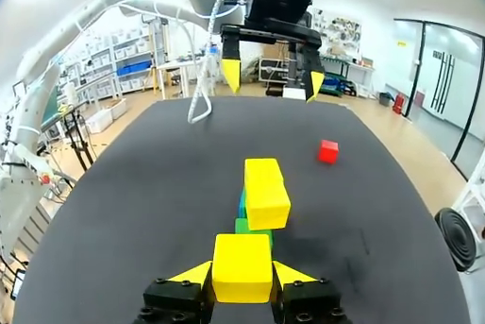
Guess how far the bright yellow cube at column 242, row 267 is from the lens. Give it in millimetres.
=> Depth: 89 millimetres.
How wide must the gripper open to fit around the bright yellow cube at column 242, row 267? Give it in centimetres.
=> Around 2.9 centimetres across.
